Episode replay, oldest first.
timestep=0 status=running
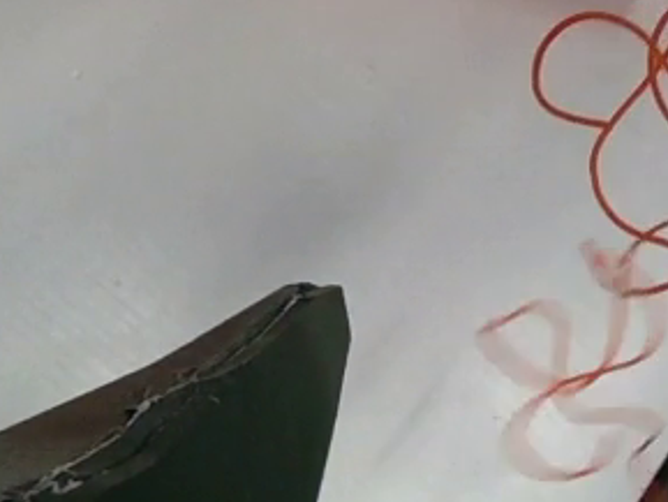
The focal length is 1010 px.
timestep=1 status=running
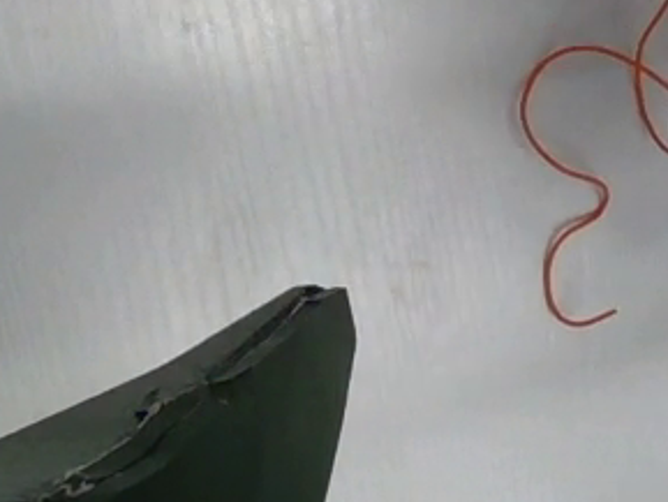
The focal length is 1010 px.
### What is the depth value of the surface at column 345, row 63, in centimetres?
Estimated at 29.5 cm.

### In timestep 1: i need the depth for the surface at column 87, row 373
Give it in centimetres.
The surface at column 87, row 373 sits about 29.6 cm away.

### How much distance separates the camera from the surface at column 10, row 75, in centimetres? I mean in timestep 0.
It's 40.9 cm away.

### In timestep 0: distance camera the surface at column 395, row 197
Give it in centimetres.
I'd estimate 44.6 cm.

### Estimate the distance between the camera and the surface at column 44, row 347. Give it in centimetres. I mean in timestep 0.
I'd estimate 39.9 cm.

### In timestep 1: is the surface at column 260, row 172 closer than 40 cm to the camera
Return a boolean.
True

